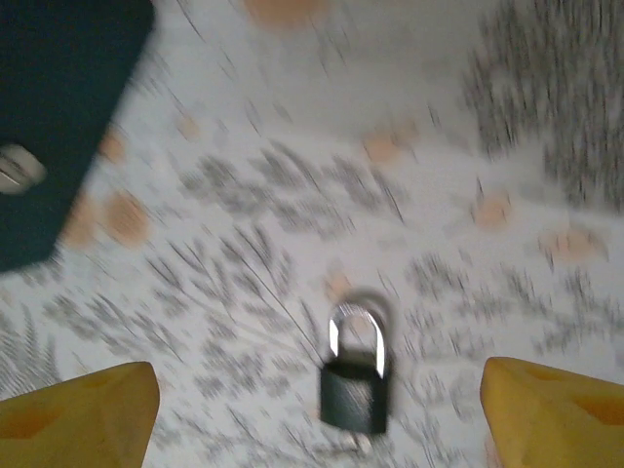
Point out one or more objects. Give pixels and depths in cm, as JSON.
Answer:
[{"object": "padlock", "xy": [355, 376], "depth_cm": 16.2}]

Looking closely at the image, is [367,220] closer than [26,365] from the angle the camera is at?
Yes

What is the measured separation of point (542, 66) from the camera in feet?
0.41

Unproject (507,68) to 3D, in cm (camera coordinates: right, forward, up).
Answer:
(6.5, 12.7, 5.6)

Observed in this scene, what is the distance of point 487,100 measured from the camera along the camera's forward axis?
0.432ft

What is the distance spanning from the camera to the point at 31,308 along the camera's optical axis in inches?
9.70

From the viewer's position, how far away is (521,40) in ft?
0.41

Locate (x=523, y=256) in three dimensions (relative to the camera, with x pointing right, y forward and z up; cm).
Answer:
(7.6, 13.9, -0.9)

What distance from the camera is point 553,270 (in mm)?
136

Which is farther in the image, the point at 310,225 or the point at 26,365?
the point at 26,365

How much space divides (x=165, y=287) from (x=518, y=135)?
0.18 m

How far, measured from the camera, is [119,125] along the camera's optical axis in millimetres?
189

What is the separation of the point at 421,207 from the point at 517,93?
50 mm

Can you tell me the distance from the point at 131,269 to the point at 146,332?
3.7 cm

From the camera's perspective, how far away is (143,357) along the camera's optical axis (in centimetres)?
22.0

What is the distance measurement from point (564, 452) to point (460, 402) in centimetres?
10.2

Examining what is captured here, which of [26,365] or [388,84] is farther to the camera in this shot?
[26,365]

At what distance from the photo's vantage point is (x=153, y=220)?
0.638ft
